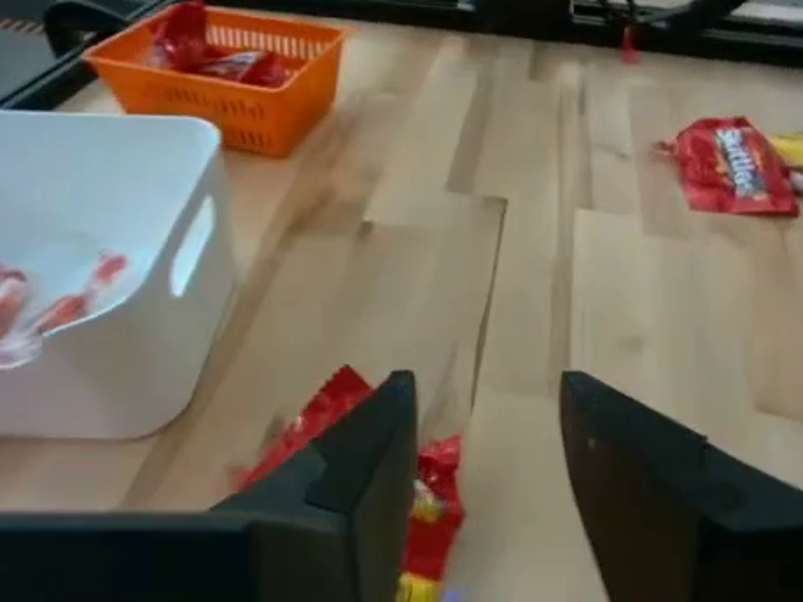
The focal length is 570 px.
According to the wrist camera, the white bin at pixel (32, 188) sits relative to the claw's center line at 0.7 cm up.
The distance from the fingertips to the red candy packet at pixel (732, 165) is 35.6 cm.
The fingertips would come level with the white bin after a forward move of 20.3 cm.
